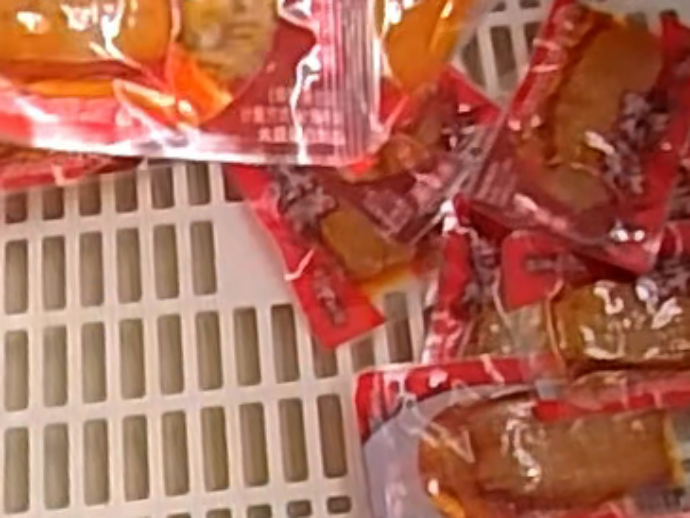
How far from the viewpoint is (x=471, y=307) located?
409 mm

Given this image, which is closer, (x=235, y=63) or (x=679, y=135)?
(x=235, y=63)

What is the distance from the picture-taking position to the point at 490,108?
1.400 feet

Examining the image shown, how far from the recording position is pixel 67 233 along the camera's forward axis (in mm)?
429

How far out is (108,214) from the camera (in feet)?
1.411

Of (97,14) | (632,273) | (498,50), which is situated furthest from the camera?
(498,50)

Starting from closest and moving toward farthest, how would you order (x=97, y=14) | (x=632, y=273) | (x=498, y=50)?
(x=97, y=14) < (x=632, y=273) < (x=498, y=50)

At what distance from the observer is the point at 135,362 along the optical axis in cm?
41.4

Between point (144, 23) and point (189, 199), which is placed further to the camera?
point (189, 199)

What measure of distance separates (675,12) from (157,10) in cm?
28.8

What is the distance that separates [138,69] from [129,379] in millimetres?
211

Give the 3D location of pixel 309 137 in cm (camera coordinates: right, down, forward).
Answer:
(-0.7, -2.3, 22.6)

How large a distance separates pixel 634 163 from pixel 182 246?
164 millimetres

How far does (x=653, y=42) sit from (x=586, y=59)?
30mm

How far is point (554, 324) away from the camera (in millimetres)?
401

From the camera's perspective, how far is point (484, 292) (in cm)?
40.7

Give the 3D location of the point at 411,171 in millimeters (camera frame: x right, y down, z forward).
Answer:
(23, -31, 415)

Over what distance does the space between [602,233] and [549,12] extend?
98 mm

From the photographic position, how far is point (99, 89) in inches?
8.53

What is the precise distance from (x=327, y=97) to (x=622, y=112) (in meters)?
0.221

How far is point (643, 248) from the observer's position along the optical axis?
0.399m

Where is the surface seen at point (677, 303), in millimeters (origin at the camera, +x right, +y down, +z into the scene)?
(113, 15, 399)
